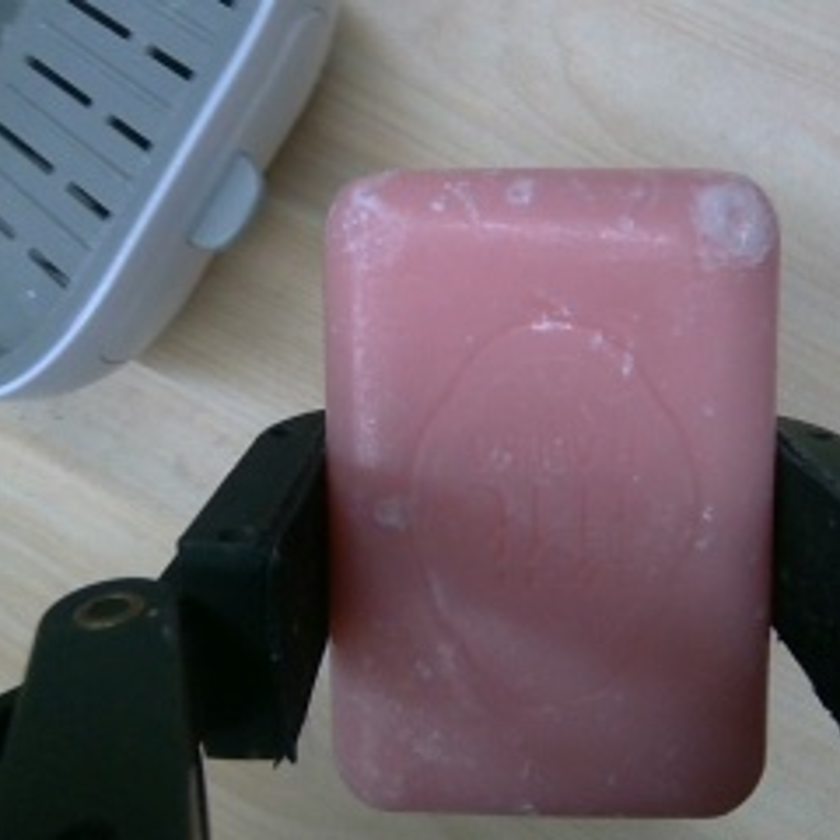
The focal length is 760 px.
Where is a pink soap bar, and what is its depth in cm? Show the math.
Location: (554, 299)
Opposite edges: (330, 493), (771, 493)
Size in pixels = 771 - 330 = 441 px
Real size ≈ 4.9 cm
Distance from the camera = focal length · real size / size in pixels = 760 · 4.9 / 441 = 8.4 cm
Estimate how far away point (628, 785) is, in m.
0.085
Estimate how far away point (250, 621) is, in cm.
7.0
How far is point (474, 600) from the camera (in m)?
0.084
